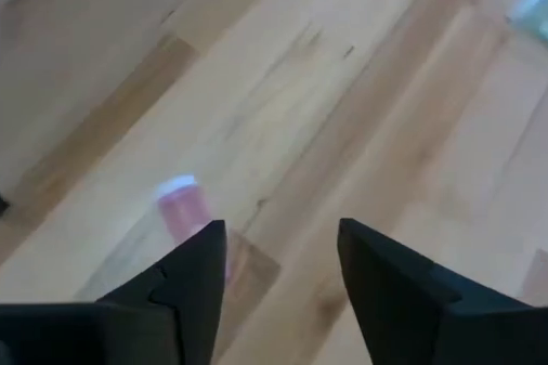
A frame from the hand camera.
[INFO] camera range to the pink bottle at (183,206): 21.6 cm
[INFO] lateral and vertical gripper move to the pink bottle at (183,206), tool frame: 5.1 cm left, then 3.7 cm down
